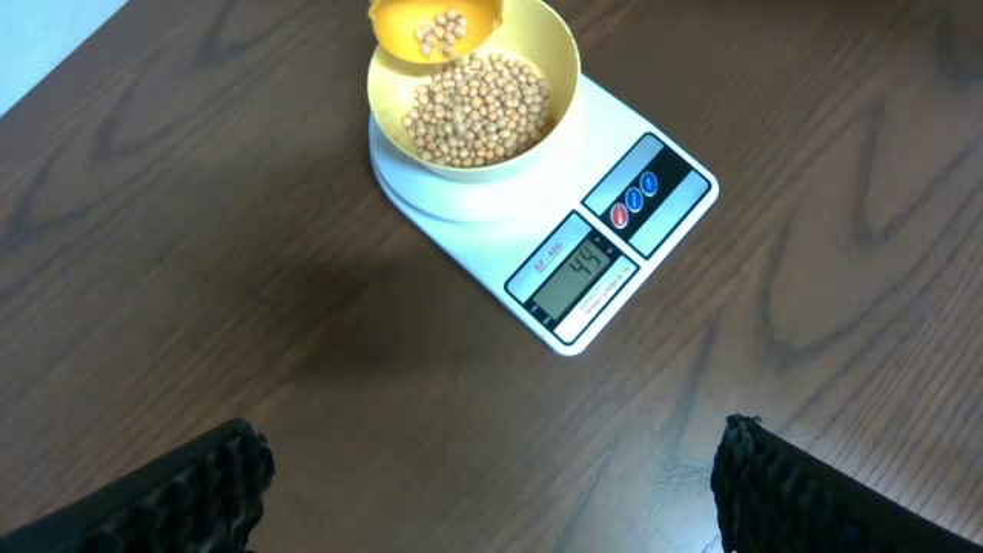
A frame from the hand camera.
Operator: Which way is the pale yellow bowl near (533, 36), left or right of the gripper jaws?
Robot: Right.
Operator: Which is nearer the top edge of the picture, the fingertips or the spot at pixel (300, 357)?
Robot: The spot at pixel (300, 357).
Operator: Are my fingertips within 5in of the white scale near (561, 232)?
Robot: No.
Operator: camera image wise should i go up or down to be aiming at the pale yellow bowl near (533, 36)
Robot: Up.
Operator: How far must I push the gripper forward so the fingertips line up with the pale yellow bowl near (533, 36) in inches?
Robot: Approx. 10.5in.
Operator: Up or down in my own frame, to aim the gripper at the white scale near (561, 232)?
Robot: Down.
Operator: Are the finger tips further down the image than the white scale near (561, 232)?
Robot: Yes.
